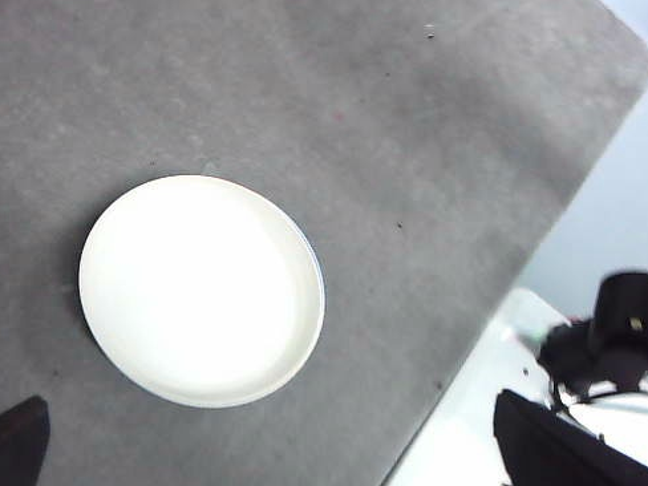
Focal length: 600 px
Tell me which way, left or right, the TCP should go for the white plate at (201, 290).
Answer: left
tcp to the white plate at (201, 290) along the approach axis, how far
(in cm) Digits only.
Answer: 36.7
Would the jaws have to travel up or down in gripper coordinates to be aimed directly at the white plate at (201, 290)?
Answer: down
